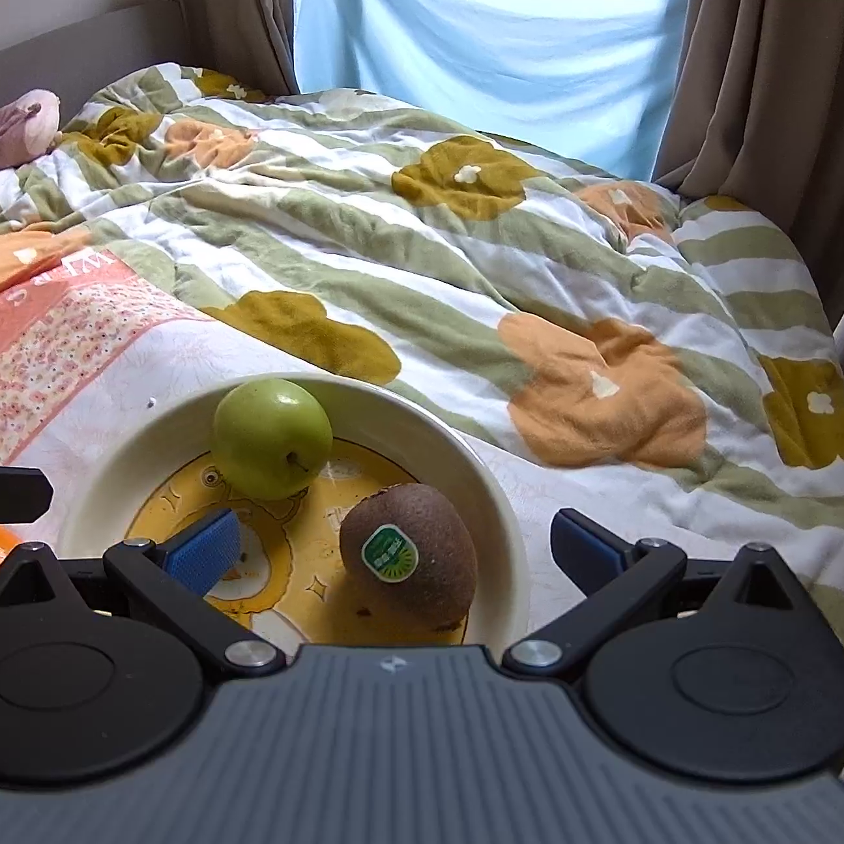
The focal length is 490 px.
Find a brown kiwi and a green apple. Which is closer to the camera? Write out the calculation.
Brown kiwi: at (408, 548), depth ≈ 17.1 cm
Green apple: at (270, 433), depth ≈ 19.7 cm
Comparison: 17.1 < 19.7
Answer: brown kiwi
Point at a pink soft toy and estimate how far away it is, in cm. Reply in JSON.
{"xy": [17, 133], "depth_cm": 70.6}
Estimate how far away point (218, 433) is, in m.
0.21
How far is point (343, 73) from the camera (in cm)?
129.4
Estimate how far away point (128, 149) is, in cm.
86.0
